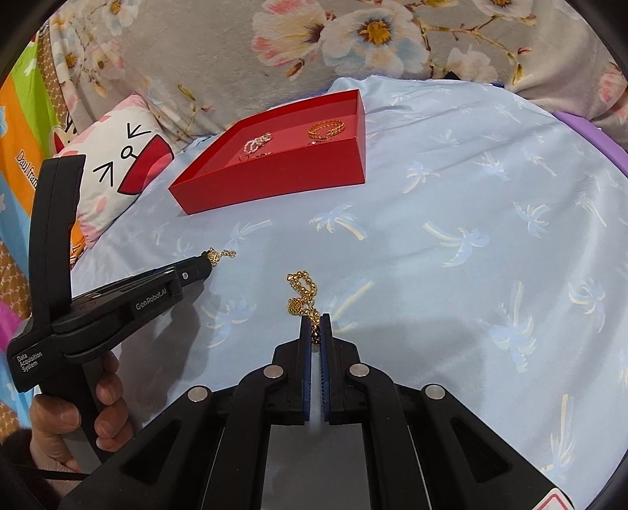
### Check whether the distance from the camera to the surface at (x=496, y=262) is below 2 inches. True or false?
False

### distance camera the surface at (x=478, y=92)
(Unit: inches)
10.9 inches

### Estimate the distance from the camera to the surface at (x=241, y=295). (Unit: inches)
6.8 inches

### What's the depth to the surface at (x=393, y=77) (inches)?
15.8 inches

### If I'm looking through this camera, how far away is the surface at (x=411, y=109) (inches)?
12.3 inches

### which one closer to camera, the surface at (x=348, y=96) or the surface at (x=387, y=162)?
The surface at (x=387, y=162)

